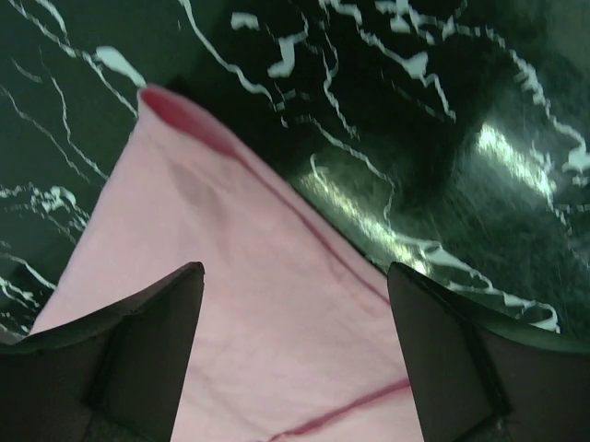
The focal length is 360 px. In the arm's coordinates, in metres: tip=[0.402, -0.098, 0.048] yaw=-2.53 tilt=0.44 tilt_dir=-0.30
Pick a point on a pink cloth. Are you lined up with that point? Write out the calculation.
Pink cloth: pixel (296, 356)
Spot straight below the gripper: (315, 227)
Offset right in the image ≈ -0.013 m
Offset up in the image ≈ -0.106 m
Image right, in the arm's axes = (cos(yaw), sin(yaw)) = (cos(-2.53), sin(-2.53)) = (-0.819, -0.574)
Image up, in the arm's axes = (-sin(yaw), cos(yaw)) = (0.574, -0.819)
Move = offset right × image right + offset up × image up = -0.013 × (-0.819, -0.574) + (-0.106) × (0.574, -0.819) = (-0.050, 0.094) m
Target = tip + move = (0.402, -0.098) + (-0.050, 0.094) = (0.352, -0.004) m
Distance to move = √((-0.050)² + 0.094²) = 0.106 m
Lined up (within 0.02 m)? 0.106 ≥ 0.02, so no
